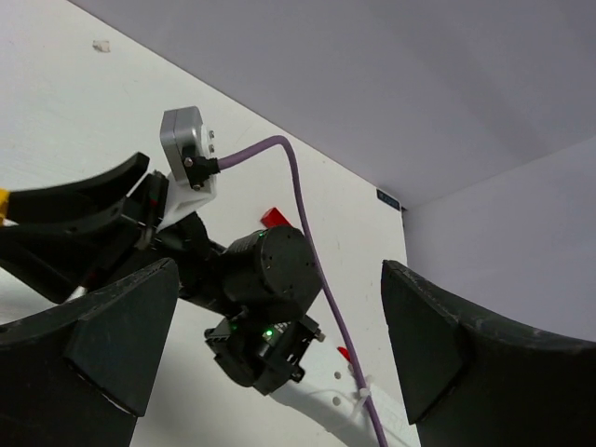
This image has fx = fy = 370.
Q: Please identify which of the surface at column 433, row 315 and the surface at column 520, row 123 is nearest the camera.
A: the surface at column 433, row 315
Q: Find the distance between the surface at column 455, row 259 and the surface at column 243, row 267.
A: ~83.2 centimeters
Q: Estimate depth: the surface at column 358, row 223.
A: ~89.0 centimeters
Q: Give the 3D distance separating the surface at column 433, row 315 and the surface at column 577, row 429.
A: ~4.2 centimeters
